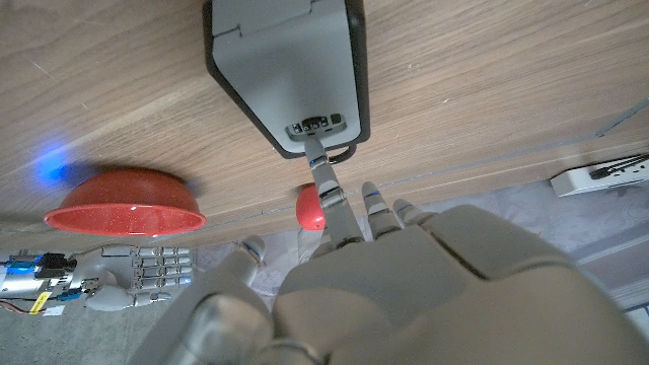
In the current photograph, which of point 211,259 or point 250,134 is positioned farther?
point 211,259

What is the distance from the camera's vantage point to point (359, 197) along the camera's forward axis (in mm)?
526

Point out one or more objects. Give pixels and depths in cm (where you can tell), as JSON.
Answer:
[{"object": "lock", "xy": [289, 70]}, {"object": "ball", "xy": [306, 207], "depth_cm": 38.9}, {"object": "bowl", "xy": [124, 203], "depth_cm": 23.7}]

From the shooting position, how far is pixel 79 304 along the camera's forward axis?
2.290 ft

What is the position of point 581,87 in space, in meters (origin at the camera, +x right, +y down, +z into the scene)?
(0.273, -0.097, 0.235)

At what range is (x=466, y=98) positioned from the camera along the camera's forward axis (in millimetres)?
229

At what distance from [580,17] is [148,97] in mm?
325

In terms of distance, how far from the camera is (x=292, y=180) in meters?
0.383

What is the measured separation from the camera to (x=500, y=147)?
35.3 cm

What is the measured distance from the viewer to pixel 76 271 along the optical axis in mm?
392

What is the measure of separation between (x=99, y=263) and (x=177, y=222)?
0.215m

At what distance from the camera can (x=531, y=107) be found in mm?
259

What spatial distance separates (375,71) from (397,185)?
320 millimetres

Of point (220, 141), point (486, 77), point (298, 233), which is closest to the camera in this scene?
point (486, 77)

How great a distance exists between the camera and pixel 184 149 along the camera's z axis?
256 mm

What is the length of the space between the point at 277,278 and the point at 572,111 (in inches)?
30.21

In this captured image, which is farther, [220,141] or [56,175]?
[56,175]

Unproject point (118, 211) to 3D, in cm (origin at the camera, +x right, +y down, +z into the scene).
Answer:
(-29.4, 3.0, 32.9)
